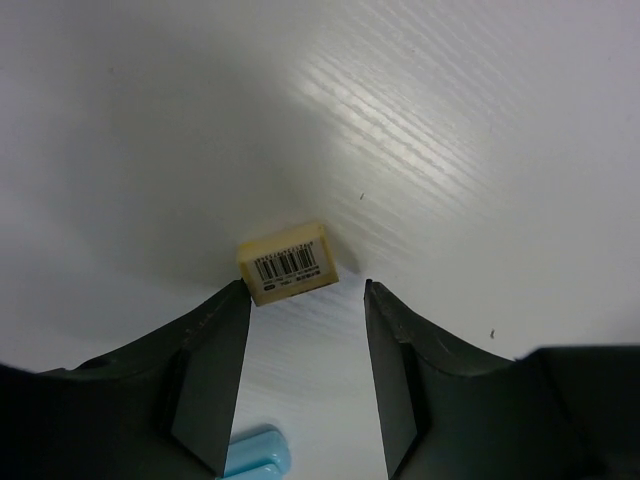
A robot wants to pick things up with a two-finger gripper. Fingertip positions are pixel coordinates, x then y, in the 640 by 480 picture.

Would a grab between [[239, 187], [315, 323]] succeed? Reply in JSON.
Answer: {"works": true}

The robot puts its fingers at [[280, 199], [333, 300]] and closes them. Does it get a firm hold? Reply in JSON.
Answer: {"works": true}

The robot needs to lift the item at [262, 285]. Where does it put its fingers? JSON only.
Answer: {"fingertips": [[267, 207], [306, 306]]}

